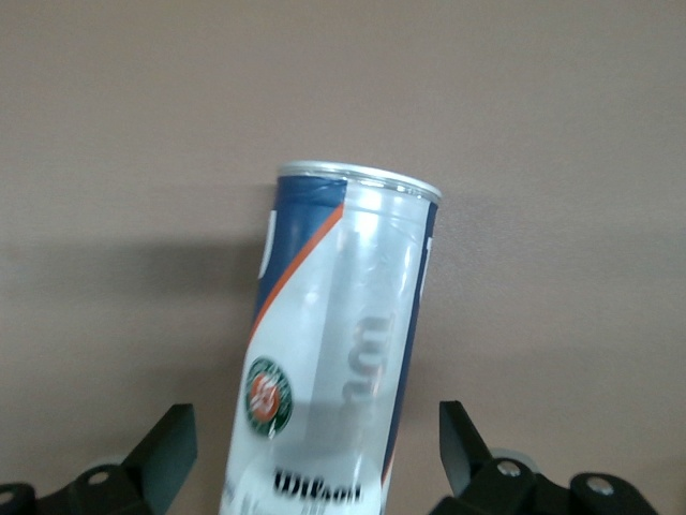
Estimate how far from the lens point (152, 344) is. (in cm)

22 cm or so.

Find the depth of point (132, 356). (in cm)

Roughly 22 cm from the viewpoint.

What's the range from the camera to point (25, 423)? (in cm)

I'd estimate 22 cm.

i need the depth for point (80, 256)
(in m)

Approximately 0.22 m.

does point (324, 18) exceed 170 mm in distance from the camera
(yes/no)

yes

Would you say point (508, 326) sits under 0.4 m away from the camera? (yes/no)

yes

